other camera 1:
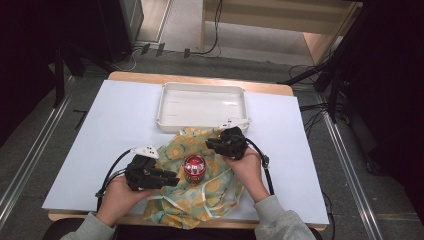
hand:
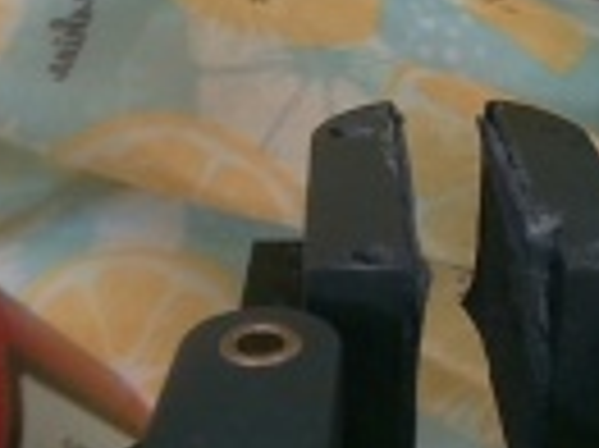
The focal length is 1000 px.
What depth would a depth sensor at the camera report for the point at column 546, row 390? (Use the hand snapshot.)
3.1 inches
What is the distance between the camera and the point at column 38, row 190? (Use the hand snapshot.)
7.4 inches
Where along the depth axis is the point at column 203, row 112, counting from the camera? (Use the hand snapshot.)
6.4 inches
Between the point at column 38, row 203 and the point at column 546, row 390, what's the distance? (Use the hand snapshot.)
5.1 inches
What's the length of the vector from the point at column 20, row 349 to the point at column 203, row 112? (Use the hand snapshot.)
2.3 inches
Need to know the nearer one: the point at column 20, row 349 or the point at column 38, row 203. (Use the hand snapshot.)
the point at column 20, row 349
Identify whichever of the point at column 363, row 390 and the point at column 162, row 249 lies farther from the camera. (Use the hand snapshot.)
the point at column 162, row 249
